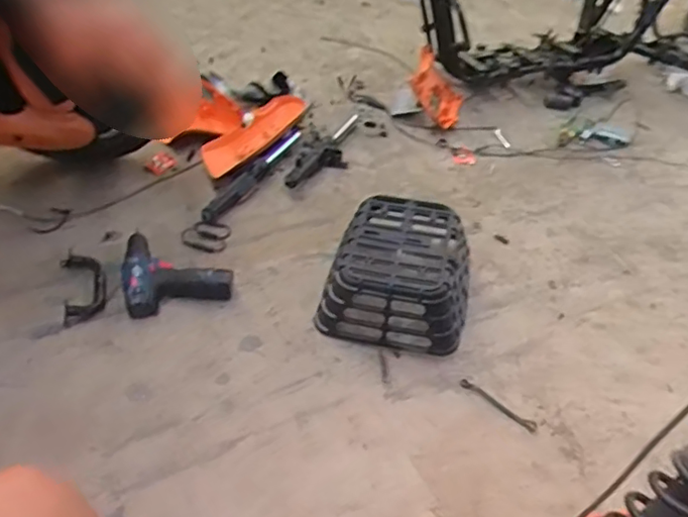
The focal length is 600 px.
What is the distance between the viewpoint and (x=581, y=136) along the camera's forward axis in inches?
60.35

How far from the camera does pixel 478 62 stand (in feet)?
5.19

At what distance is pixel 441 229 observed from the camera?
1078mm

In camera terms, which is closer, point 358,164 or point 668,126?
point 358,164

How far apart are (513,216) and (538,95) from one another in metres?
0.53

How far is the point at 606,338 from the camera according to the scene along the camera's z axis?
1.09 meters

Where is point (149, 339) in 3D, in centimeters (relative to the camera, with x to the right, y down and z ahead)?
(-30.8, 12.9, 94.6)

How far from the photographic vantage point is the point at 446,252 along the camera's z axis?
106.2cm

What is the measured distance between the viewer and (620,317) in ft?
3.70

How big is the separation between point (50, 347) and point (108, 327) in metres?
0.09

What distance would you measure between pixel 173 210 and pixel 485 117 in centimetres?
85.7

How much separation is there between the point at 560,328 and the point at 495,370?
172 mm

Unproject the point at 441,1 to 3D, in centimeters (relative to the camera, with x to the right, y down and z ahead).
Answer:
(23.2, -61.1, 142.1)

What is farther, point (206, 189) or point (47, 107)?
point (206, 189)

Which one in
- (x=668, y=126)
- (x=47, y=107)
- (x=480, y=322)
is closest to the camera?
(x=47, y=107)

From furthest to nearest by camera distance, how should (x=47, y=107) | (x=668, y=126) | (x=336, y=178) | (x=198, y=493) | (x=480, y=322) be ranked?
(x=668, y=126) → (x=336, y=178) → (x=480, y=322) → (x=47, y=107) → (x=198, y=493)

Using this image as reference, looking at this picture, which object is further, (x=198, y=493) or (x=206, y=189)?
(x=206, y=189)

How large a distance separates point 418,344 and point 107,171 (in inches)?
27.10

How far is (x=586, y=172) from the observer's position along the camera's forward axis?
1.45 m

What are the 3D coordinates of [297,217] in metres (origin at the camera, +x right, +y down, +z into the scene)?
(-0.095, -0.083, 1.210)

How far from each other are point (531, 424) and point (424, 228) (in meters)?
0.38

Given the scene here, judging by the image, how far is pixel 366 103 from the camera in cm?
147.7

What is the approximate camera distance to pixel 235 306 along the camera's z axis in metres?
1.02
